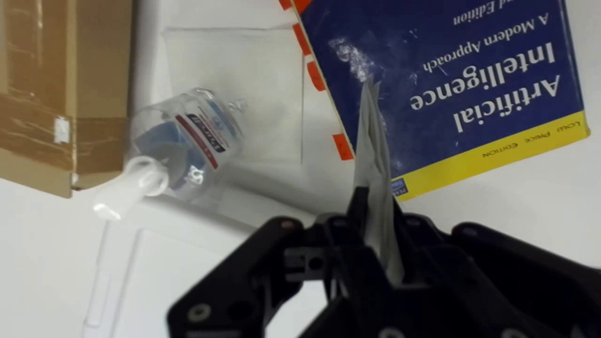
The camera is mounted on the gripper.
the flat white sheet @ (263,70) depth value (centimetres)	31.4
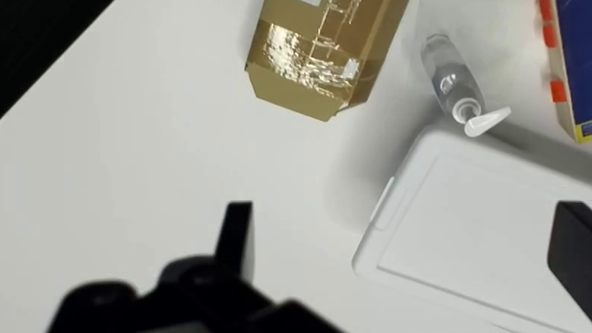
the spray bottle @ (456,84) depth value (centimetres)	52.8
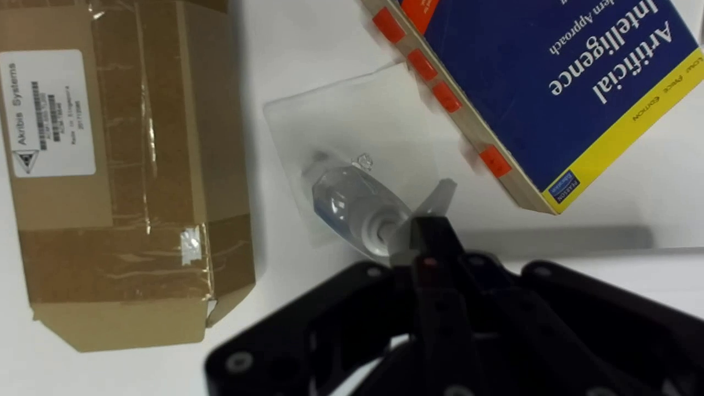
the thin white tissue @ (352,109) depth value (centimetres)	32.8
